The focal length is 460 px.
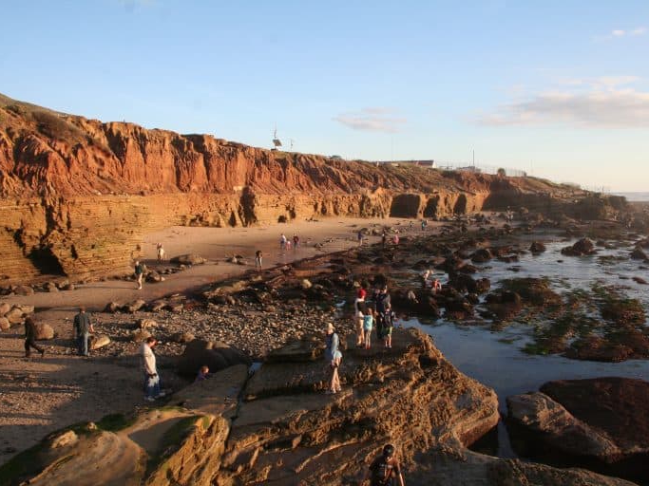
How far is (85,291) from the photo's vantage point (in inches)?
841

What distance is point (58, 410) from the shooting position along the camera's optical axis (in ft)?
33.5

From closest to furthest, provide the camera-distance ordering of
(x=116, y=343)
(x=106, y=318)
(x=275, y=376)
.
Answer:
(x=275, y=376), (x=116, y=343), (x=106, y=318)

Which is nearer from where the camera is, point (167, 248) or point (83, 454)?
point (83, 454)

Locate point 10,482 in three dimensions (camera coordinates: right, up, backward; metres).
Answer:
(-4.22, -3.23, -6.16)

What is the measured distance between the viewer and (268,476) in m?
8.46

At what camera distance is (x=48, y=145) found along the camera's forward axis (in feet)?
84.6

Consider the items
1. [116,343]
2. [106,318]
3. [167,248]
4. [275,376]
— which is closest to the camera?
[275,376]

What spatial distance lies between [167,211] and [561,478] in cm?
3849

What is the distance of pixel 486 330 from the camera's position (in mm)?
19685

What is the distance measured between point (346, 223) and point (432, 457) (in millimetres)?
49985

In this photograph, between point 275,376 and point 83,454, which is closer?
point 83,454

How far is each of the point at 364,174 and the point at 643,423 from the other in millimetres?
66279

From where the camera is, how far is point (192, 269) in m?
28.1

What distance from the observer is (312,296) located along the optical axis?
23898 mm

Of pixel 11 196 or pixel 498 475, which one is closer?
pixel 498 475

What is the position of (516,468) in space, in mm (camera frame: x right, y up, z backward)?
(3647, -4292, -8894)

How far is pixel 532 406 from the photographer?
1168 cm

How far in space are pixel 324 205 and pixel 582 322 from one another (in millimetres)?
43768

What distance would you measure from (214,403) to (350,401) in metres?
2.95

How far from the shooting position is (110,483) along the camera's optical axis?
6.36 metres

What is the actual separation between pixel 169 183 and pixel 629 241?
48.6 metres

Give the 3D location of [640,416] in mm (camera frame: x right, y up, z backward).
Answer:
(7872, -4317, -11704)
